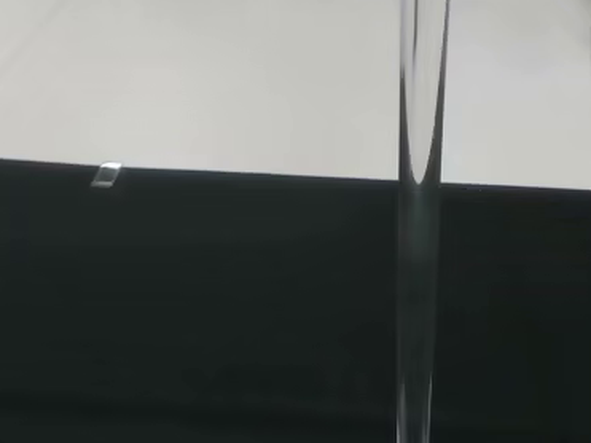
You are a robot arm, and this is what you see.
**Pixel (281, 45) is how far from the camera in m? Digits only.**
2.97

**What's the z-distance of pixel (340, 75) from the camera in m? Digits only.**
2.75

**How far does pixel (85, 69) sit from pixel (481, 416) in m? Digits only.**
2.30

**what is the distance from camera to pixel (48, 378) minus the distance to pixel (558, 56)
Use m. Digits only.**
-2.35

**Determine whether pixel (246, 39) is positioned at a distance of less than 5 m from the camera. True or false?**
true

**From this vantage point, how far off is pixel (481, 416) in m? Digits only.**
0.60

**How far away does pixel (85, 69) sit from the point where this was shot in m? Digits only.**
2.72

